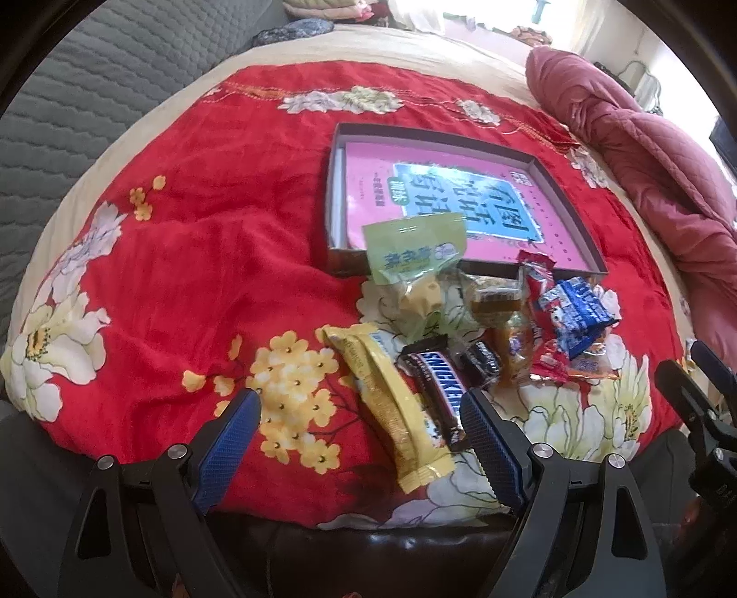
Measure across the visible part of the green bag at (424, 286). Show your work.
Real size ≈ 8.3 cm
Edge pixels: (412, 217), (432, 330)
Size in pixels = sqrt((432 - 412)^2 + (330 - 217)^2) = 115 px
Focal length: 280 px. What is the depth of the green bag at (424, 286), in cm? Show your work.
Distance from the camera = focal length * real size / size in pixels = 280 * 8.3 / 115 = 20.2 cm
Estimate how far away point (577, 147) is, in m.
0.388
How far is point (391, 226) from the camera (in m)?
0.181
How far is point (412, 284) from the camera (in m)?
0.193
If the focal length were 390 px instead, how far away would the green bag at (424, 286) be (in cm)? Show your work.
Distance from the camera = focal length * real size / size in pixels = 390 * 8.3 / 115 = 28.1 cm
